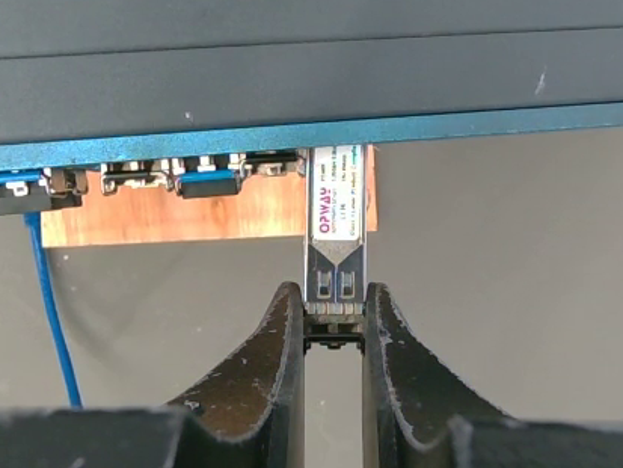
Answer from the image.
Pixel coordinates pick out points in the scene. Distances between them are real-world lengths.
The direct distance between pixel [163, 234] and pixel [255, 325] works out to 0.088 m.
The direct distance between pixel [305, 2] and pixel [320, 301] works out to 0.064 m.
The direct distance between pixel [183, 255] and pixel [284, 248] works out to 0.069 m.
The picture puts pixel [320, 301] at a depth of 0.134 m.
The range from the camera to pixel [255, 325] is 0.417 m.
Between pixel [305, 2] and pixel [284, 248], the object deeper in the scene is pixel [284, 248].
